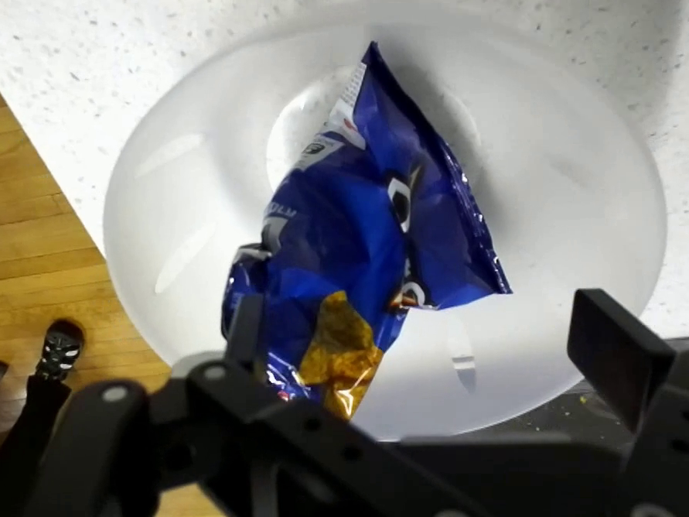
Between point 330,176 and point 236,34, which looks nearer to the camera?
point 330,176

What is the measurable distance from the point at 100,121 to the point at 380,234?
0.15 metres

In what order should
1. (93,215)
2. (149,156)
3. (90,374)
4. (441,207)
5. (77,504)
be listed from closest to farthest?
1. (77,504)
2. (149,156)
3. (441,207)
4. (93,215)
5. (90,374)

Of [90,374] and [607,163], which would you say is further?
[90,374]

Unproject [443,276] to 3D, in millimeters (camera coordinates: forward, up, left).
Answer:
(219, -7, -38)

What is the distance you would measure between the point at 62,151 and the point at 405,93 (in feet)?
0.56

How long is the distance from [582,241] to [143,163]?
0.609 feet

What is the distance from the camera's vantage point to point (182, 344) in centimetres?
24.0

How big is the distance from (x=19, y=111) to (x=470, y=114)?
21.0cm

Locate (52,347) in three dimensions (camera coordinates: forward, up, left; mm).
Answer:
(1709, -275, 906)

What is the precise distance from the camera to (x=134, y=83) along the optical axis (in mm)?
251

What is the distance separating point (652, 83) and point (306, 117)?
5.77 inches

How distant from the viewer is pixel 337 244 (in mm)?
198

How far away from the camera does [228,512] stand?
0.11m

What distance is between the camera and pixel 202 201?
251mm

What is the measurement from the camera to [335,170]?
0.21m

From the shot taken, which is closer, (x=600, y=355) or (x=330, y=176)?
(x=600, y=355)

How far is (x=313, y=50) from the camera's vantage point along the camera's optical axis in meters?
0.23

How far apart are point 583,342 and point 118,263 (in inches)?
6.15

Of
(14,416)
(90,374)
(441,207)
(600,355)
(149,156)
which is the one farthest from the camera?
(14,416)

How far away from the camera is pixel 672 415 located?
9.7 cm

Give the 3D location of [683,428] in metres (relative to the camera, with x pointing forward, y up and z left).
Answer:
(0.094, -0.027, -0.054)

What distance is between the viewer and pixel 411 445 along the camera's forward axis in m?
0.10
